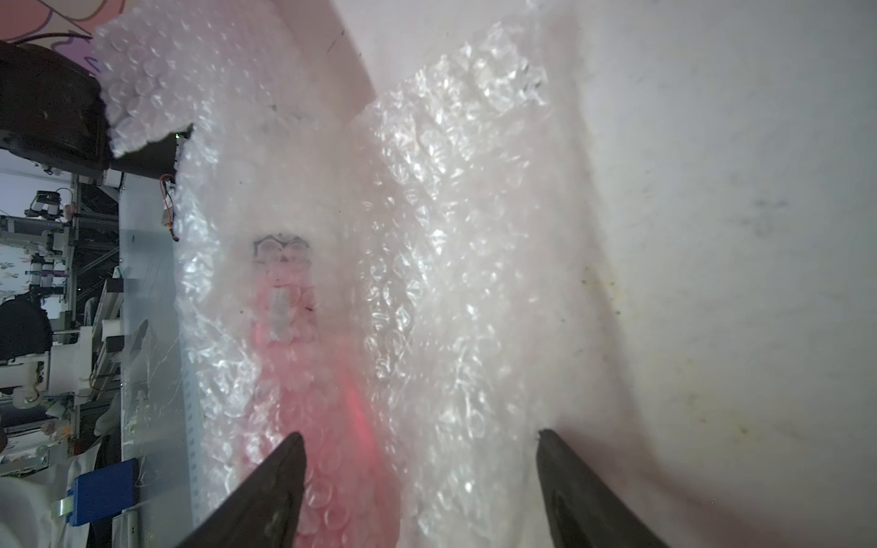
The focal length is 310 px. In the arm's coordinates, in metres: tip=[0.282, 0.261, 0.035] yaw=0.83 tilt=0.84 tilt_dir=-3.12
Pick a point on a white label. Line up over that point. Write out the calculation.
White label: at (283, 311)
Going straight down, the gripper lands at: (476, 421)
Error right in the picture ~ -0.071 m
Error up in the picture ~ 0.039 m
Picture right, in the arm's axes = (cos(yaw), sin(yaw)) = (cos(0.83), sin(0.83)) = (0.675, 0.738)
Picture up, in the arm's axes = (-sin(yaw), cos(yaw)) = (-0.738, 0.675)
Move = error right * picture right + error up * picture up = -0.071 * (0.675, 0.738) + 0.039 * (-0.738, 0.675) = (-0.077, -0.026) m
Target = tip + move = (0.282, 0.261) + (-0.077, -0.026) = (0.205, 0.235) m
Distance to move = sqrt((-0.077)**2 + (-0.026)**2) = 0.081 m
Lined up before moving (within 0.02 m)? 0.081 >= 0.02, so no
